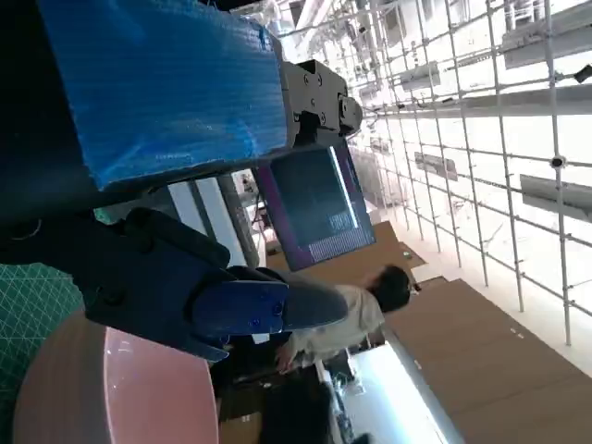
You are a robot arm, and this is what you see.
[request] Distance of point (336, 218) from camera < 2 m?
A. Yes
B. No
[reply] A
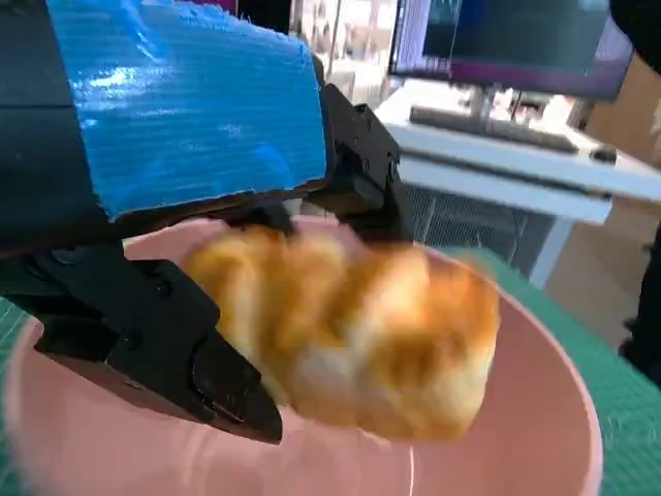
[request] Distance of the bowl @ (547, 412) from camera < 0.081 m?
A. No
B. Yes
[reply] A
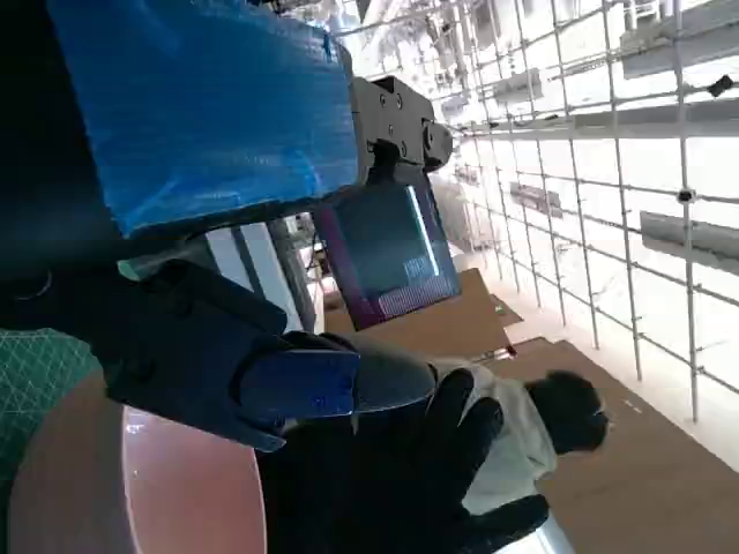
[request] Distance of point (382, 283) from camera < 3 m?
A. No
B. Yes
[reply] B
